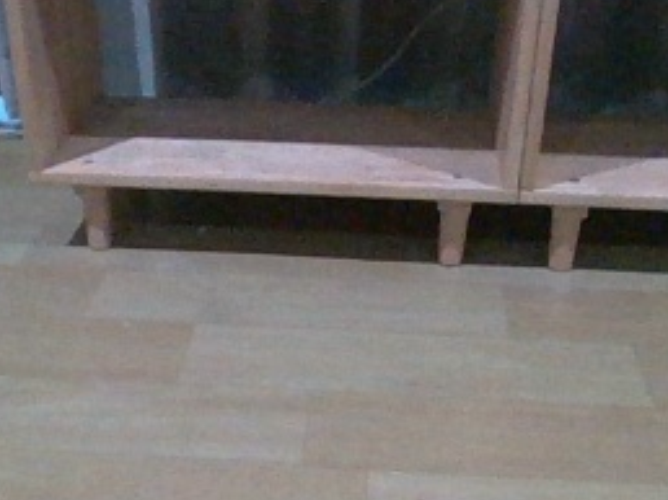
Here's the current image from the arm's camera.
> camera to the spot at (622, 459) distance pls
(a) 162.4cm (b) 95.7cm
b
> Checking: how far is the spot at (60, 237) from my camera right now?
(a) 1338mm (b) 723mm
a
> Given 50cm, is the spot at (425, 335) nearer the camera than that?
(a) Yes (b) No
b
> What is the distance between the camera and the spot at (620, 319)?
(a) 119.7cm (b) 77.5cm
a
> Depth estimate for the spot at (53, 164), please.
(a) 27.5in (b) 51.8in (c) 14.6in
b
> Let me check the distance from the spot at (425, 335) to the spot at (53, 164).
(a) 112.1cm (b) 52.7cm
b
